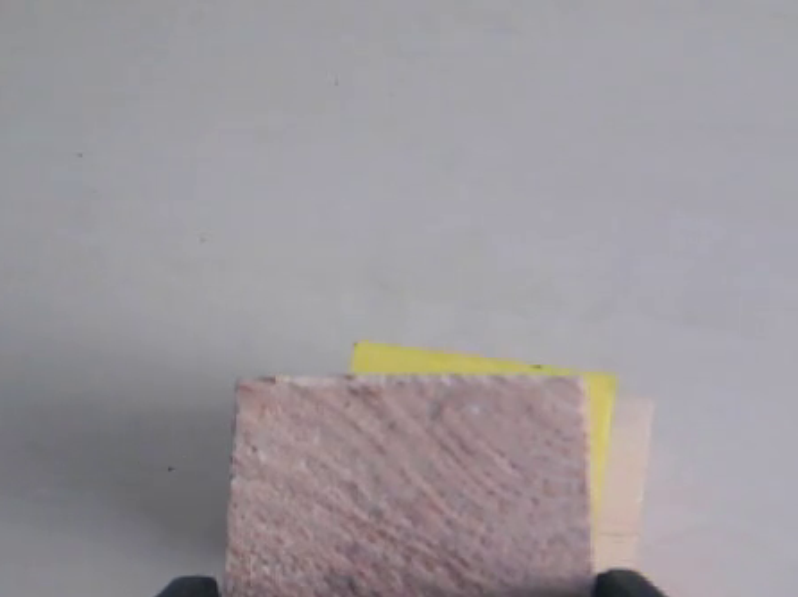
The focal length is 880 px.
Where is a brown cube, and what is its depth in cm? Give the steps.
Location: (407, 588)
Endpoints: (228, 563), (589, 563)
Apparent size = 589 - 228 = 361 px
Actual size ≈ 4.5 cm
Depth = focal length * actual size / apparent size = 880 * 4.5 / 361 = 11.0 cm
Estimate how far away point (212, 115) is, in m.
0.397
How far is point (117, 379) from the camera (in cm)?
37.6
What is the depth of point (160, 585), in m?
0.352
